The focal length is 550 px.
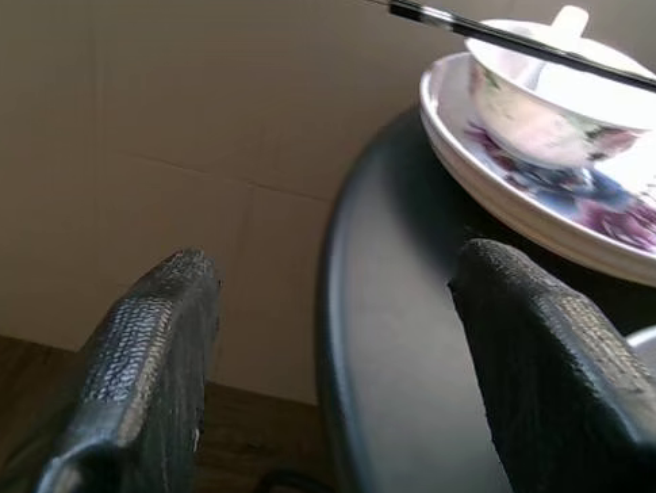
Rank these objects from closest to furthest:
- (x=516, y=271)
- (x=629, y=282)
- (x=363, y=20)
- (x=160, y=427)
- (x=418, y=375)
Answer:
1. (x=160, y=427)
2. (x=516, y=271)
3. (x=418, y=375)
4. (x=629, y=282)
5. (x=363, y=20)

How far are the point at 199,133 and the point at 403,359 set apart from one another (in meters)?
0.419

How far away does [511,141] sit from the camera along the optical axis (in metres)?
0.305

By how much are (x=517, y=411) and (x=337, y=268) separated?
0.178 meters

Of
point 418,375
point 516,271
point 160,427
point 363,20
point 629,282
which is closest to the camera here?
point 160,427

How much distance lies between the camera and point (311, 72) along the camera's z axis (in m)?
0.513

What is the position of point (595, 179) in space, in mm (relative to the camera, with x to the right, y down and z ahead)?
(151, -38, 317)

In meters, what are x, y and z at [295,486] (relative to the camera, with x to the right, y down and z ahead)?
(-0.052, 0.374, 0.860)

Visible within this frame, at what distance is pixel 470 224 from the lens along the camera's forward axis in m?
0.302

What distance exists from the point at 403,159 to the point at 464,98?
2.17 inches

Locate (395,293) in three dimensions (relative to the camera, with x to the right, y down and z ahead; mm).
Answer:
(30, 21, 250)

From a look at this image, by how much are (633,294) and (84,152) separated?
553mm

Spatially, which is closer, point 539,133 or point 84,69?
point 539,133

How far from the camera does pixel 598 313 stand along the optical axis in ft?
0.242

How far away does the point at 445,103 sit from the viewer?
335 millimetres

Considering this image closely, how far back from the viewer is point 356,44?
1.613ft

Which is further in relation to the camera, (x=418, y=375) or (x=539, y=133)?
(x=539, y=133)

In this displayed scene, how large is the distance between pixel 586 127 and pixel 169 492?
0.874 ft

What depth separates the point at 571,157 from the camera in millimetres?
290

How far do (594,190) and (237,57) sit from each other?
0.339 m

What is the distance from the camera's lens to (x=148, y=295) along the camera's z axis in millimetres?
76

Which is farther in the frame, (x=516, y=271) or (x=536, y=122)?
(x=536, y=122)

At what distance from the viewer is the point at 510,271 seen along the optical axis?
0.086m
